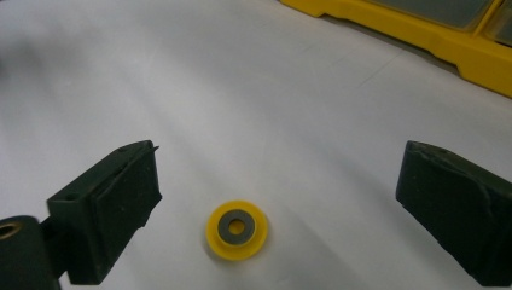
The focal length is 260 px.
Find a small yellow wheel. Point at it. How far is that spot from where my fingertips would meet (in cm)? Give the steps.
Where the fingertips would meet: at (276, 160), depth ≈ 11.2 cm
Small yellow wheel: at (237, 227), depth ≈ 13.0 cm
Forward = object depth − fingertip depth = 13.0 − 11.2 = 1.8 cm
Right of the fingertips ≈ -1.8 cm
Down from the fingertips ≈ 3.4 cm
Straight-line distance = √(forward² + right² + down²) = √(1.8² + (-1.8)² + 3.4²) = 4.2 cm
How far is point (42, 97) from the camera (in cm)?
20.3
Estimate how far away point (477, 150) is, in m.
0.158
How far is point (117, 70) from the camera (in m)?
0.223
